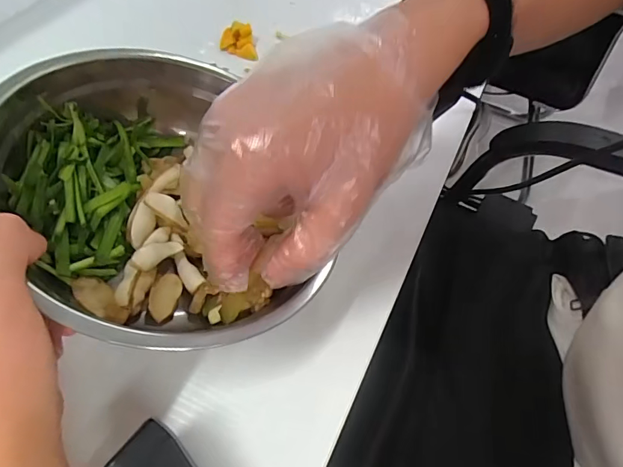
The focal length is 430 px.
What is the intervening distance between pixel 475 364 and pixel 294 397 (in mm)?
280

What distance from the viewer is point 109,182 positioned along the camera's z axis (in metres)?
0.263

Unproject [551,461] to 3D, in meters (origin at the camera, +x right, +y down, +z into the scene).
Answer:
(0.231, 0.220, 0.413)

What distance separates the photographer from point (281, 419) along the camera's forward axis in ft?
0.805

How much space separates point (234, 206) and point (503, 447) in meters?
0.405

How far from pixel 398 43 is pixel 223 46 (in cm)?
30.8

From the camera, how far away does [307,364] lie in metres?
0.264

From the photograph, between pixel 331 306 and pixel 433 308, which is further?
pixel 433 308

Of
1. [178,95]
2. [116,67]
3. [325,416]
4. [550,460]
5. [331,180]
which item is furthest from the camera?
[550,460]

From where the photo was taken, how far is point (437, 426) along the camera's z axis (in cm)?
45.1

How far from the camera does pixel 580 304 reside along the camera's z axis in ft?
1.371

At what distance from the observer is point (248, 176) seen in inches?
6.93

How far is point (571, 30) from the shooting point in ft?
0.945

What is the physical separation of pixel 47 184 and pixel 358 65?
18.1cm

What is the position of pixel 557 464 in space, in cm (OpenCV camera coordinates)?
(23.6, 22.1, 41.0)

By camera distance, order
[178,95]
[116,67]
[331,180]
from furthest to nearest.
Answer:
1. [178,95]
2. [116,67]
3. [331,180]

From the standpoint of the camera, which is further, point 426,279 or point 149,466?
point 426,279

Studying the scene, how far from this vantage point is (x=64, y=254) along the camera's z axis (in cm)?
23.4

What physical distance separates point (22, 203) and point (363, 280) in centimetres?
20.4

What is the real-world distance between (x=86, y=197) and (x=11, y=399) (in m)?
0.125

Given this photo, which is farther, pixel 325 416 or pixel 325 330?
pixel 325 330

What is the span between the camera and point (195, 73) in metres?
0.295

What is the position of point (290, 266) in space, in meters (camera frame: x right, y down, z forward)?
(-0.011, 0.016, 0.212)
